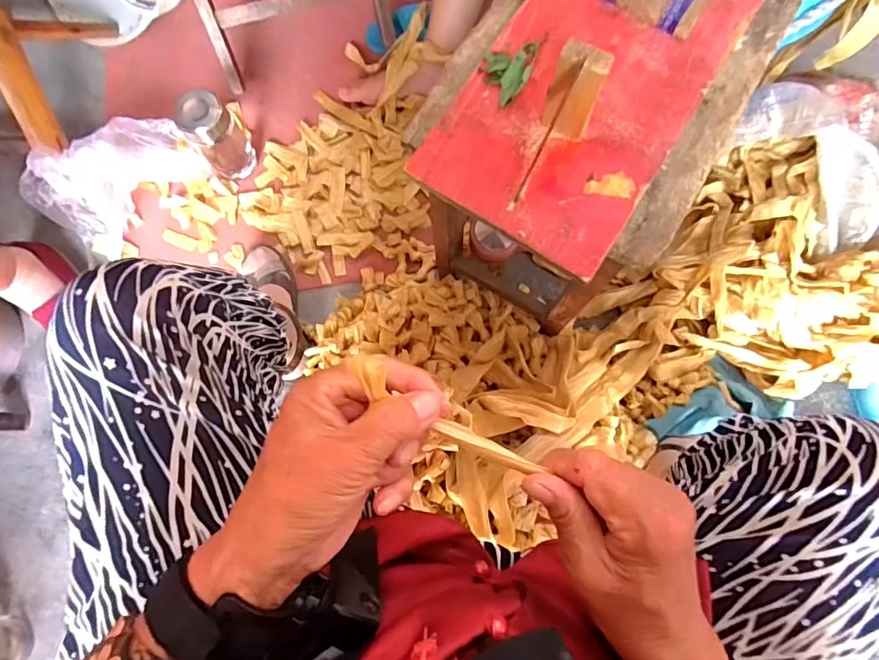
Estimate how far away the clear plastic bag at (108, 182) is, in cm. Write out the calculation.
Edges: (54, 222), (166, 118)
Real size ≈ 24.2 cm
Apparent size = √((166 - 54)² + (222 - 118)²) = 153 px
Focal length ≈ 490 px
Depth = focal length × real size / apparent size = 490 × 24.2 / 153 = 77.5 cm
